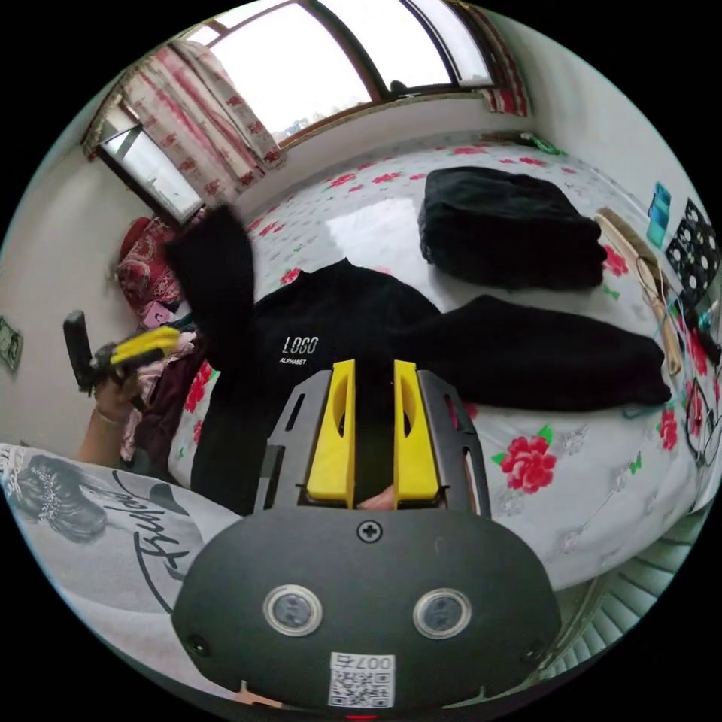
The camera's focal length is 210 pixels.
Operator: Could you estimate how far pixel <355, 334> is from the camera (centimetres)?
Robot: 45.3 cm
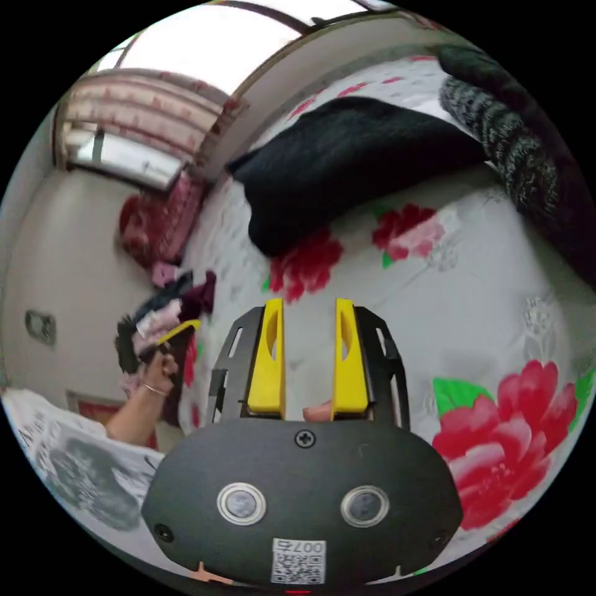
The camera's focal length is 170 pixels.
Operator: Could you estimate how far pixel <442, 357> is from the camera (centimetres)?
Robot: 12.4 cm
